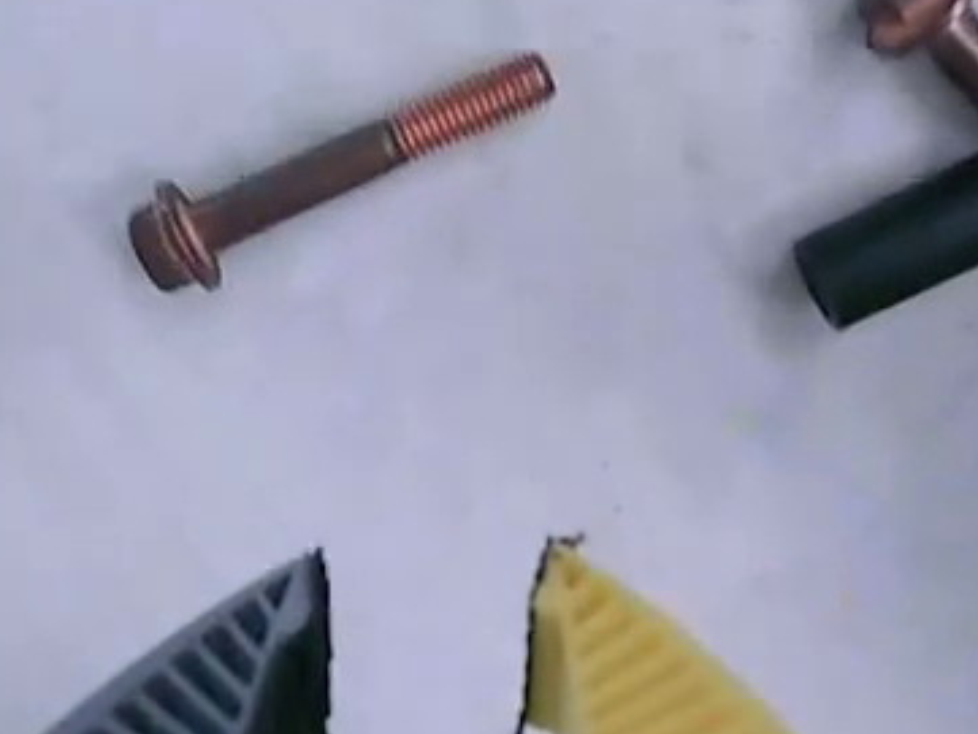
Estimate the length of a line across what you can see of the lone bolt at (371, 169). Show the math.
True size ≈ 7.4 cm
Opposite edges: (137, 254), (522, 115)
Apparent size = √((522 - 137)² + (254 - 115)²) = 409 px
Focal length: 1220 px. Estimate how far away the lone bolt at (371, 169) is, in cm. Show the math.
Depth = focal length · true size / apparent size = 1220 · 7.4 / 409 = 22.1 cm
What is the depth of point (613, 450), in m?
0.236
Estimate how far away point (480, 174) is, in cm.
22.1
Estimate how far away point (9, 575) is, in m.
0.251
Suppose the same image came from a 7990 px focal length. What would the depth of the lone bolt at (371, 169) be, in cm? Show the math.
Depth = focal length · true size / apparent size = 7990 · 7.4 / 409 = 144.6 cm
